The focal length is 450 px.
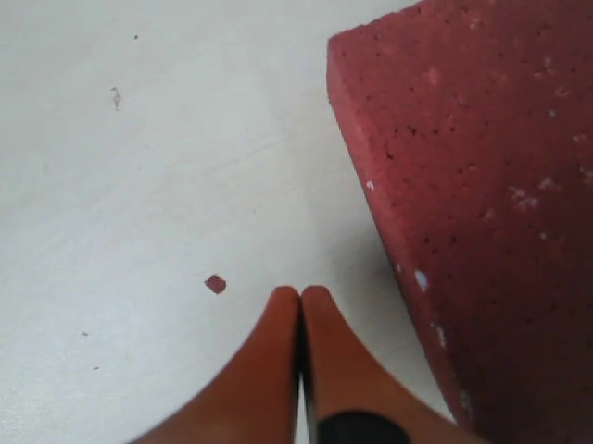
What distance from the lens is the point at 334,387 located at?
0.072 metres

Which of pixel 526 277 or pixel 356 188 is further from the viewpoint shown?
pixel 356 188

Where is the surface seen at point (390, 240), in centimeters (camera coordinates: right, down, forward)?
(2.8, 1.2, 13.6)

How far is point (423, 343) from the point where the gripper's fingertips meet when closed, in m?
0.051

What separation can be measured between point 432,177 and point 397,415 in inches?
2.64

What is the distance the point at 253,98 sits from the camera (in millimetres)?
170

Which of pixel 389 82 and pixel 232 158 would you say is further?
pixel 232 158

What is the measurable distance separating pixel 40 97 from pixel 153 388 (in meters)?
0.115

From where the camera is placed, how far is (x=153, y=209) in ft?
0.552

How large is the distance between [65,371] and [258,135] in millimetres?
109

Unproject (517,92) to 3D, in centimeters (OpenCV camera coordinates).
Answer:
(5.6, -2.8, 11.7)

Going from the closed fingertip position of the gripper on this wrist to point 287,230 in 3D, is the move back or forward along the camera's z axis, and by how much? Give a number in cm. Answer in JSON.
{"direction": "forward", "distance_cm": 4.6}

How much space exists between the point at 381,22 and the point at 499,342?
3.38 inches

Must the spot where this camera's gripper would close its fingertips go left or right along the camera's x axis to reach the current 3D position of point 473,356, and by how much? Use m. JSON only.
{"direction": "right", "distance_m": 0.041}

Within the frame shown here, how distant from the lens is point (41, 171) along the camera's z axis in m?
0.171

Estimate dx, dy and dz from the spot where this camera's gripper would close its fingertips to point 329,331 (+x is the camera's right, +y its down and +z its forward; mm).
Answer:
(5, -6, -28)

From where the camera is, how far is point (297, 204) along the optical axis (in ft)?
0.545

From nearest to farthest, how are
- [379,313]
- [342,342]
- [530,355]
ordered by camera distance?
[342,342]
[530,355]
[379,313]

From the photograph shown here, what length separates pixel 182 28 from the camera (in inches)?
6.85

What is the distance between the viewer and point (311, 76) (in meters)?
0.170

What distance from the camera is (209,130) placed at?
17.0 centimetres

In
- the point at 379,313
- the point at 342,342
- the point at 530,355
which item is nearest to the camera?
the point at 342,342

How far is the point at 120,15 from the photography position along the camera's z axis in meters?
0.175

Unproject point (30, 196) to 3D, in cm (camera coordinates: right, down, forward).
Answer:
(-9.8, -0.2, 17.0)

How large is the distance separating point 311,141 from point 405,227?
0.064m

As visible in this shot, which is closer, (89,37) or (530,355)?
(530,355)

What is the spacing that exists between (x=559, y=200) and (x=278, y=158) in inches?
3.58
